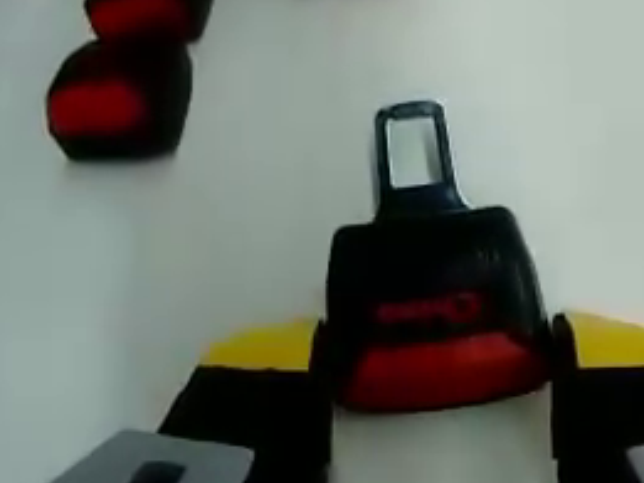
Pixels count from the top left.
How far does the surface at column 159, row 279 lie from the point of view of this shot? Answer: The surface at column 159, row 279 sits about 15.7 centimeters away.
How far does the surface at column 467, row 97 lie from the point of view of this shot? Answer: The surface at column 467, row 97 sits about 15.8 centimeters away.
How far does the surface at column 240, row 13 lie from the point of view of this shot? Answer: The surface at column 240, row 13 sits about 20.1 centimeters away.
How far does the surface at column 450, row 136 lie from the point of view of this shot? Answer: The surface at column 450, row 136 sits about 15.4 centimeters away.
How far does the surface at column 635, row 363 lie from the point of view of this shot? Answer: The surface at column 635, row 363 sits about 8.0 centimeters away.
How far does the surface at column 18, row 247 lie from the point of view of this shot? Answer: The surface at column 18, row 247 sits about 17.7 centimeters away.
